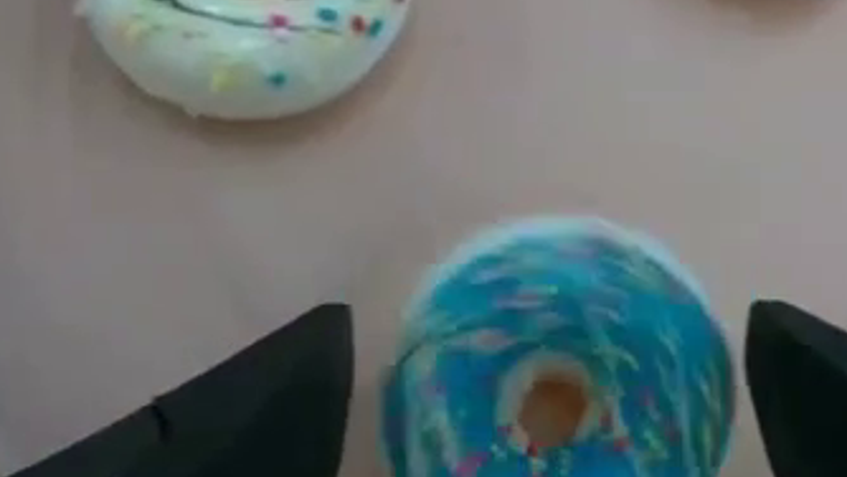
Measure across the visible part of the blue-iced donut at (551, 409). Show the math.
Physical size ≈ 4.4 cm
Edge pixels: (384, 408), (734, 408)
Size in pixels = 734 − 384 = 350 px
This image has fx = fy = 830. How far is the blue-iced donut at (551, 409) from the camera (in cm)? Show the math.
Distance from the camera = focal length × physical size ÷ size in pixels = 830 × 4.4 ÷ 350 = 10.4 cm
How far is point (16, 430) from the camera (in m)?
0.094
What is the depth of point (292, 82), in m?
0.115
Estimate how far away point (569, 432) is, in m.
0.105
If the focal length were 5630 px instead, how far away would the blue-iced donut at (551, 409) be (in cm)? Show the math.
Distance from the camera = focal length × physical size ÷ size in pixels = 5630 × 4.4 ÷ 350 = 70.8 cm
